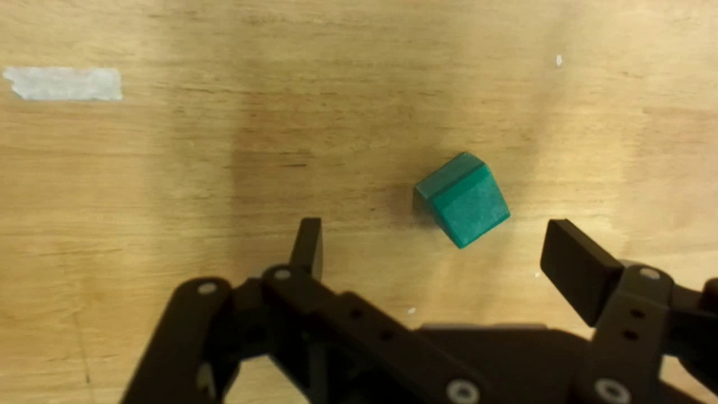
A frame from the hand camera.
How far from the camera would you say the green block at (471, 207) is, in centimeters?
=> 20 cm
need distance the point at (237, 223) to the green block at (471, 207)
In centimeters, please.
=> 12 cm
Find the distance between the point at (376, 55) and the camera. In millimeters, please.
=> 189 mm
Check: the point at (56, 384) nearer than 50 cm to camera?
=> Yes
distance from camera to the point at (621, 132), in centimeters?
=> 23 cm
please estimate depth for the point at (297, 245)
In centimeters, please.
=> 13 cm
